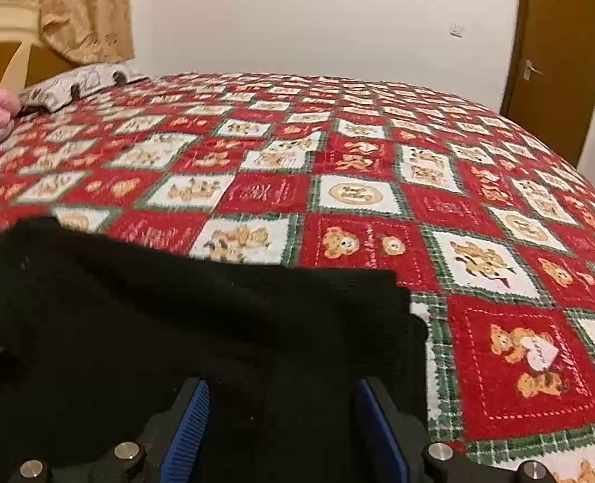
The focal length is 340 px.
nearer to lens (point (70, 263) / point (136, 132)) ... point (70, 263)
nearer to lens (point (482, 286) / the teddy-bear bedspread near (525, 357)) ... the teddy-bear bedspread near (525, 357)
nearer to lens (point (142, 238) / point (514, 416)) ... point (514, 416)
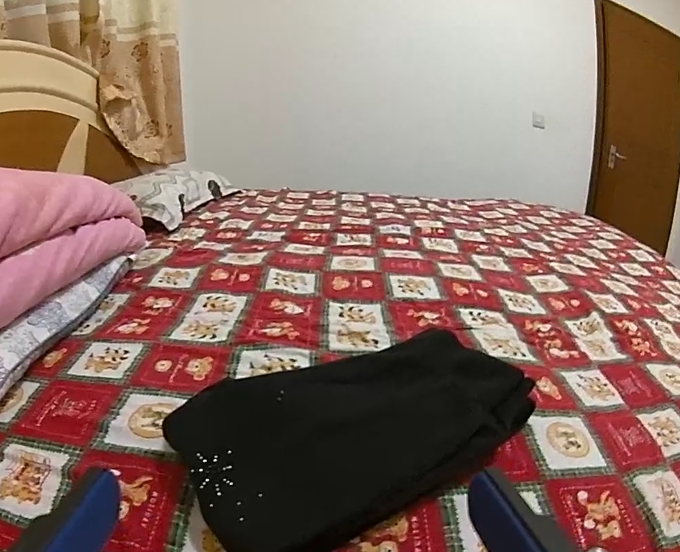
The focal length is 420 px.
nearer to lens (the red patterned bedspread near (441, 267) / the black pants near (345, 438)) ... the black pants
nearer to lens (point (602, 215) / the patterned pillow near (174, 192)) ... the patterned pillow near (174, 192)
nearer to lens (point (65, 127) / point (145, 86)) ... point (65, 127)
